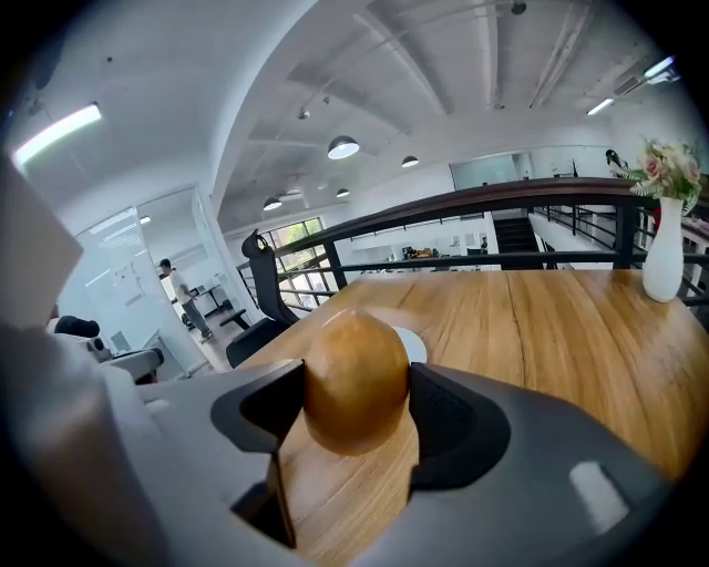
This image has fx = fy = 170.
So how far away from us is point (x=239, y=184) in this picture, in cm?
414.7 cm.
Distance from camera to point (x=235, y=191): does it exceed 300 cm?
Yep.
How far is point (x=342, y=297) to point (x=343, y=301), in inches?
1.6 in.
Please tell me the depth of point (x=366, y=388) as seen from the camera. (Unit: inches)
2.9 in.
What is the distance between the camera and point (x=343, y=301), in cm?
53.3 cm.
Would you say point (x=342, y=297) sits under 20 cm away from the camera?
Nope.
